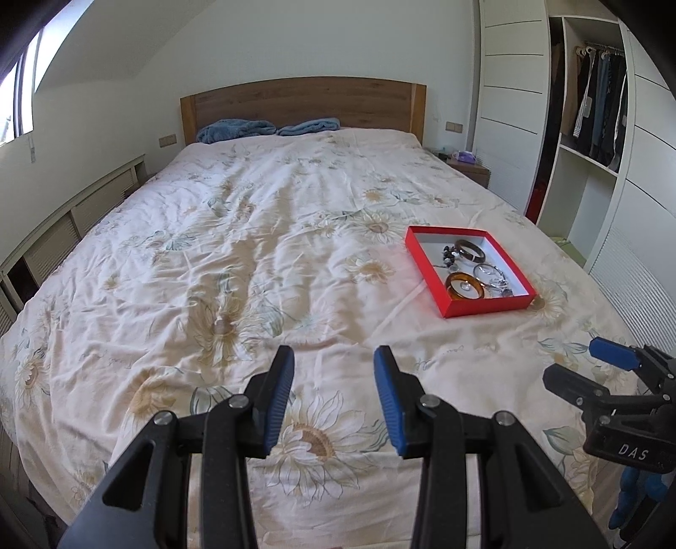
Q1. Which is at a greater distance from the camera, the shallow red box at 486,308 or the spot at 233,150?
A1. spot at 233,150

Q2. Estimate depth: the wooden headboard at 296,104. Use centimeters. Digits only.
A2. 152.6

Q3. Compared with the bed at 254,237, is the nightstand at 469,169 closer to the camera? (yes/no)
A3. no

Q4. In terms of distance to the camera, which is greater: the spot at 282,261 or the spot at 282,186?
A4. spot at 282,186

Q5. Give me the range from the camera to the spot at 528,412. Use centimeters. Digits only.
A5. 22.3

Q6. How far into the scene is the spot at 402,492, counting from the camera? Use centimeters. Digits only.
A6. 18.5

